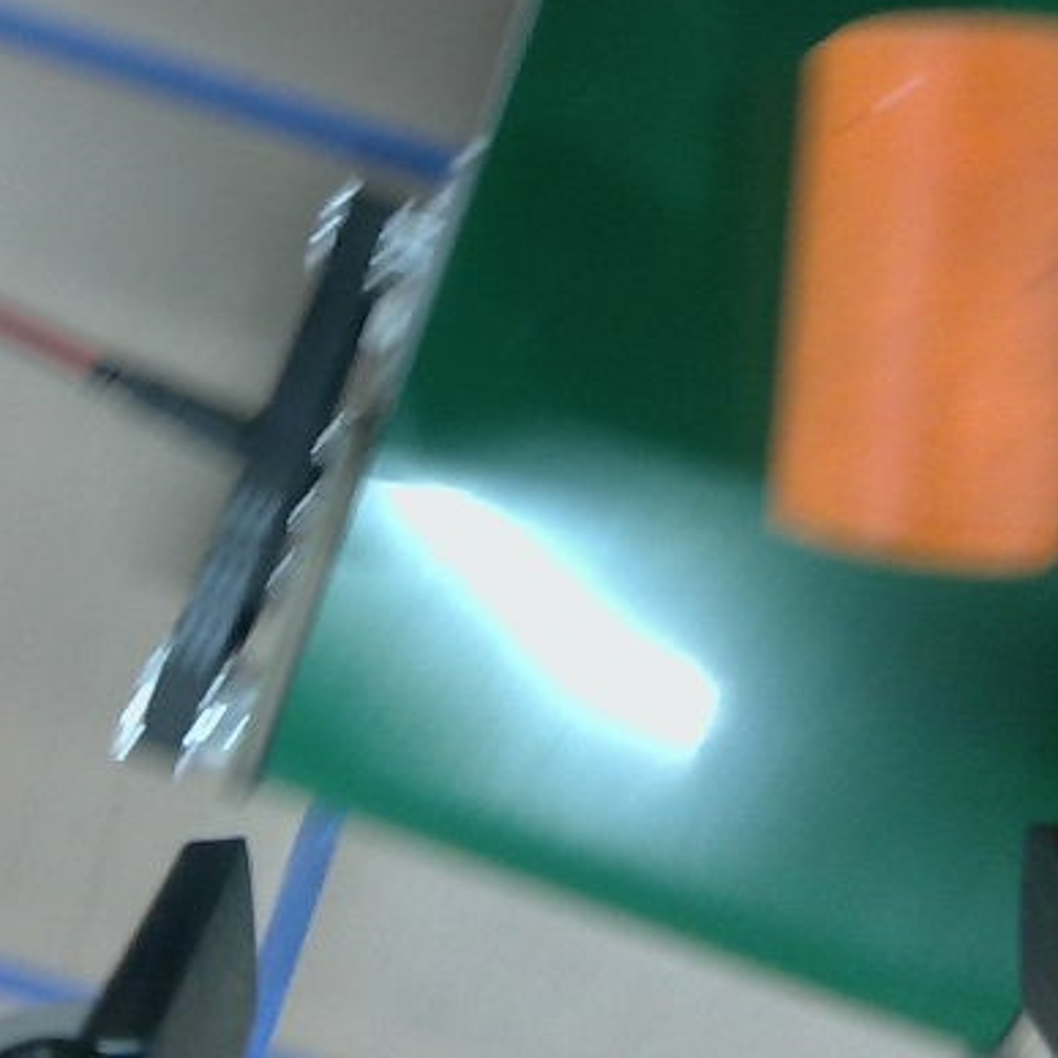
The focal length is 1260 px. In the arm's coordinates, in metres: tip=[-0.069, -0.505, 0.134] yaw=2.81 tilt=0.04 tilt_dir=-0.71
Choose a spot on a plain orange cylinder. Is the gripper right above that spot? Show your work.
Plain orange cylinder: pixel (961, 151)
Spot straight below the gripper: (615, 685)
Offset right in the image ≈ 0.055 m
Offset up in the image ≈ 0.092 m
Image right, in the arm's axes = (cos(yaw), sin(yaw)) = (cos(2.81), sin(2.81)) = (-0.946, 0.326)
Image up, in the arm's axes = (-sin(yaw), cos(yaw)) = (-0.326, -0.946)
Move = offset right × image right + offset up × image up = 0.055 × (-0.946, 0.326) + 0.092 × (-0.326, -0.946) = (-0.082, -0.069) m
New position = tip + move = (-0.069, -0.505) + (-0.082, -0.069) = (-0.151, -0.574) m
Distance to move = √((-0.082)² + (-0.069)²) = 0.107 m
Lined up (within 0.02 m)? 0.107 ≥ 0.02, so no
